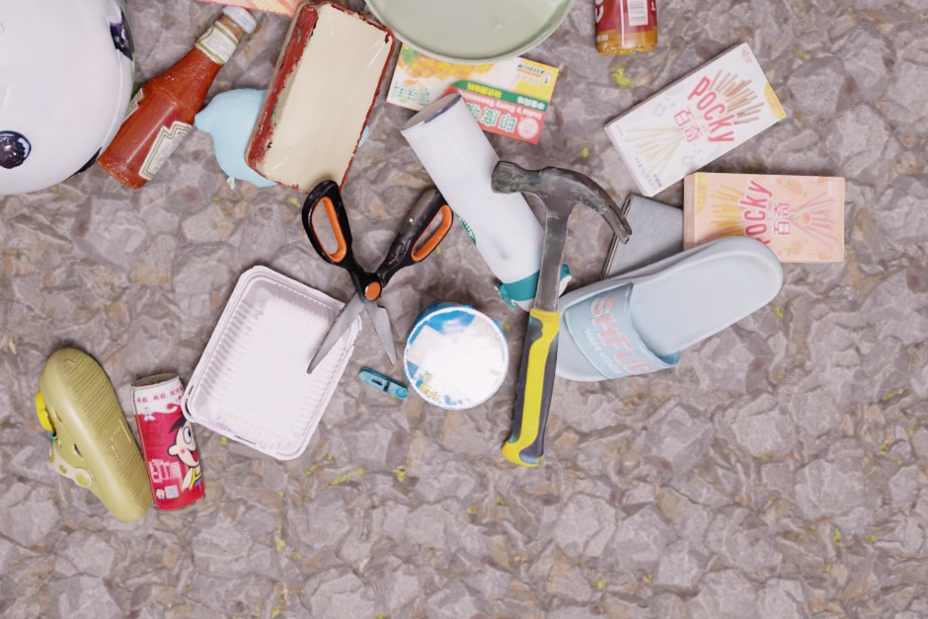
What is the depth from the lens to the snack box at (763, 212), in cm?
89.0
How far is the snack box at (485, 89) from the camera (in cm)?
89.6
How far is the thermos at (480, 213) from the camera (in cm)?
88.0
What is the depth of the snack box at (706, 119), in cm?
90.0
